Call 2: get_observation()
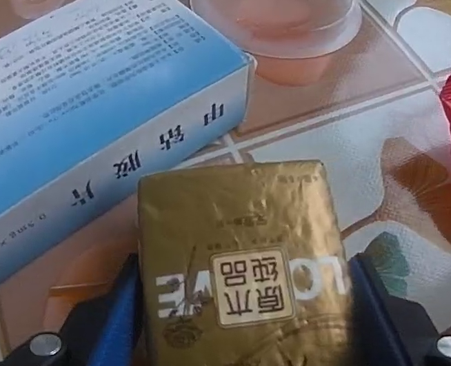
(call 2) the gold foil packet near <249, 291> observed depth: 10 cm
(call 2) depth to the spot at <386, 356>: 8 cm
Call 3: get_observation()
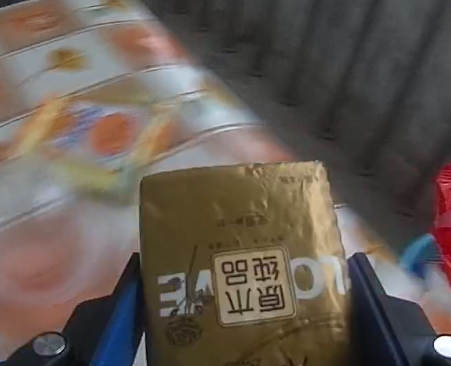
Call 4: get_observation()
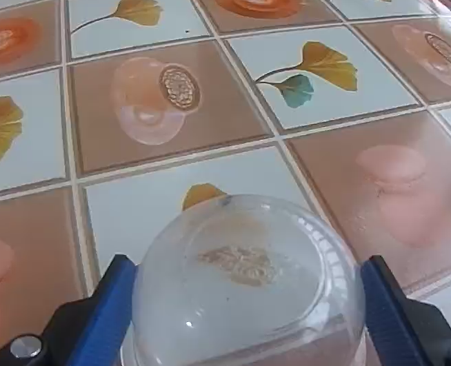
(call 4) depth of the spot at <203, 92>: 23 cm
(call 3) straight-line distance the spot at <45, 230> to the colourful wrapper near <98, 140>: 9 cm
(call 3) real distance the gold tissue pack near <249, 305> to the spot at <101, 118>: 26 cm
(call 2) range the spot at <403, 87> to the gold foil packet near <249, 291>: 13 cm
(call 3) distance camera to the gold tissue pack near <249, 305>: 10 cm
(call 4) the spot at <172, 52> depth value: 25 cm
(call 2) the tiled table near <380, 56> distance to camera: 18 cm
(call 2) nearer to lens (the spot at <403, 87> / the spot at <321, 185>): the spot at <321, 185>
